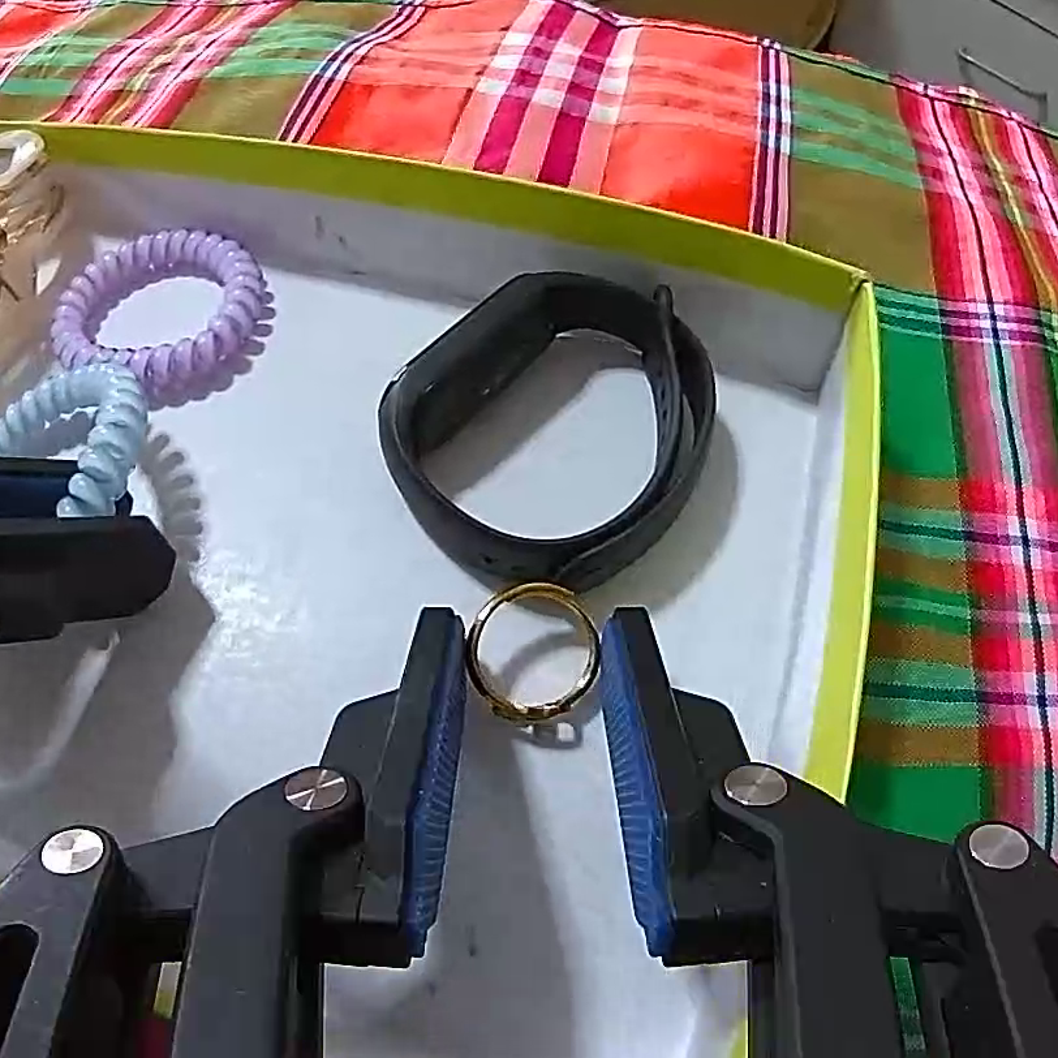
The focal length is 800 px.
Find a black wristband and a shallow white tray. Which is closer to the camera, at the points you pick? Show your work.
Black wristband: pixel (514, 327), depth ~ 15.2 cm
Shallow white tray: pixel (534, 1032), depth ~ 9.4 cm
Compare the depths: 9.4 < 15.2
Closer to the camera: shallow white tray
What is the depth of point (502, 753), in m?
0.12
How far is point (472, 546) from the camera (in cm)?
13.3
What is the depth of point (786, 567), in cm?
14.1
